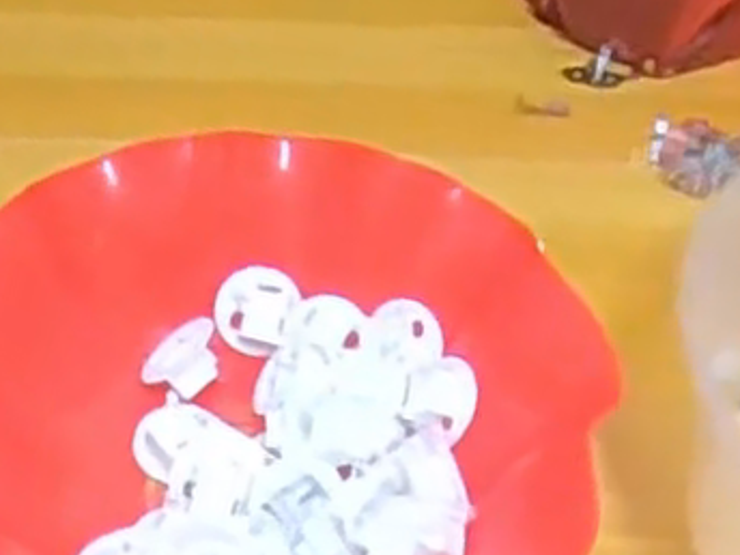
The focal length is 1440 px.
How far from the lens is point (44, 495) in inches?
18.86

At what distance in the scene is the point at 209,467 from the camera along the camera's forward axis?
48.7 centimetres

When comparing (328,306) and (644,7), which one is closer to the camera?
(328,306)

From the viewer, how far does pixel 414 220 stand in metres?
0.534

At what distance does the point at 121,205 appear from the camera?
53.0 cm

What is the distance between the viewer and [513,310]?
515 millimetres

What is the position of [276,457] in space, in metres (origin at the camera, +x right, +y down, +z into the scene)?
(-0.032, 0.062, 0.495)

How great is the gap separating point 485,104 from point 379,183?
155 millimetres

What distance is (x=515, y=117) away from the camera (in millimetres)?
673

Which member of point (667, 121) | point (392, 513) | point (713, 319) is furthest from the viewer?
point (667, 121)

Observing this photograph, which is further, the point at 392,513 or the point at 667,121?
the point at 667,121

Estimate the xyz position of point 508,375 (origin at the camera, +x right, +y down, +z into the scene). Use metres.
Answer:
(0.048, 0.034, 0.516)

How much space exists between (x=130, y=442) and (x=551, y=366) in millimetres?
150

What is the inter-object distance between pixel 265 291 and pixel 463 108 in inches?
6.85

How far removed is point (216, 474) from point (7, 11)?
31.9cm

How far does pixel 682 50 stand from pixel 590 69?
0.135ft

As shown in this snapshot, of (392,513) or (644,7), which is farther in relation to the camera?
(644,7)

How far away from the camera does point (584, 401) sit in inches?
19.29

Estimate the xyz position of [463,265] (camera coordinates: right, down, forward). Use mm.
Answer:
(33, -4, 524)

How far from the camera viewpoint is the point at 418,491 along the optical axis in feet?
1.549

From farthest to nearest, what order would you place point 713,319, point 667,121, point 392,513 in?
1. point 667,121
2. point 713,319
3. point 392,513

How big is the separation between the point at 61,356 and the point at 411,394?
12.7 centimetres

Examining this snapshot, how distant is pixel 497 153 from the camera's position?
2.163 feet
